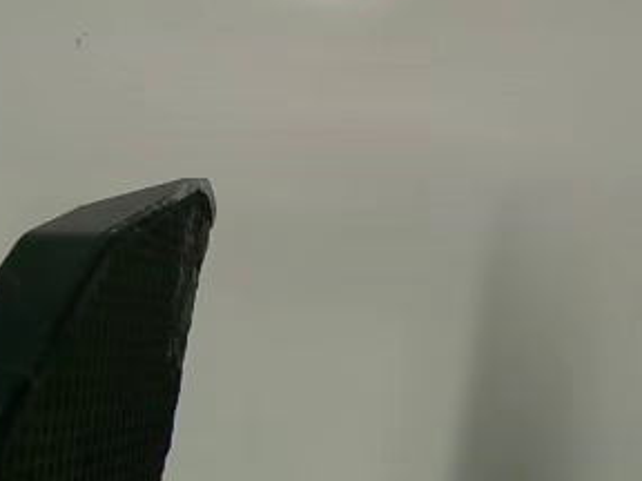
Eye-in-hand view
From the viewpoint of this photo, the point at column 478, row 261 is 19.0 cm away.
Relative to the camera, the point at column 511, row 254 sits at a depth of 18.9 cm.
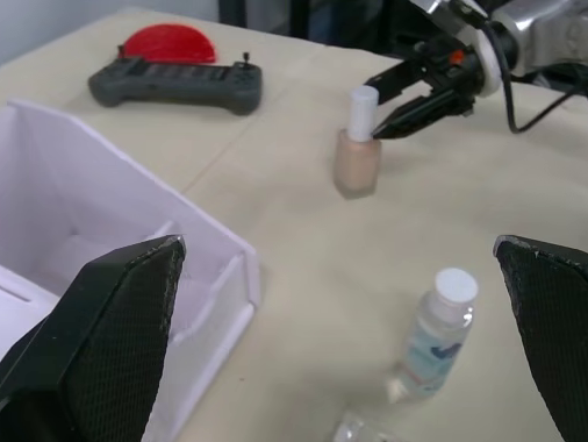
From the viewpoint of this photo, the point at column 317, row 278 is 38.3 cm away.
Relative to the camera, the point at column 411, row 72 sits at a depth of 43.1 cm.
